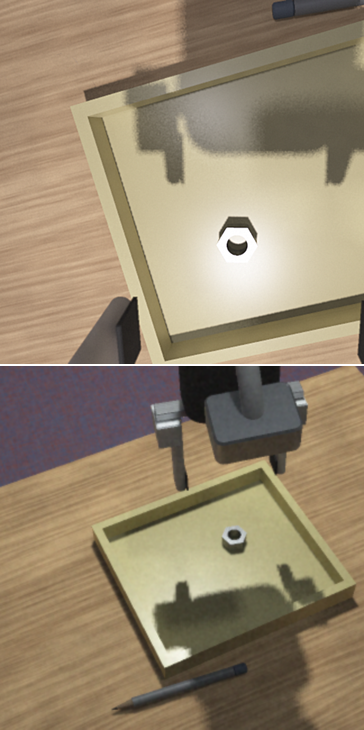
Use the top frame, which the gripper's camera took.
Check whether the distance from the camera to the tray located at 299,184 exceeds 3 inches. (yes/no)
yes
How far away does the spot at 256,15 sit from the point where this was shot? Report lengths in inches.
7.2 inches
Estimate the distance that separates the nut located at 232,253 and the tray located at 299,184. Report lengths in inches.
2.1 inches
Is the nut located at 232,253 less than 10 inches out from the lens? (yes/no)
yes
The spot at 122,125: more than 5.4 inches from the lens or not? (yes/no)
yes
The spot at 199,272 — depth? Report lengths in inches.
8.1 inches
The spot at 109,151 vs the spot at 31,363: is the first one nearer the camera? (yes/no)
yes
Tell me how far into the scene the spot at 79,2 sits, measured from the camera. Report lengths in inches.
7.9 inches
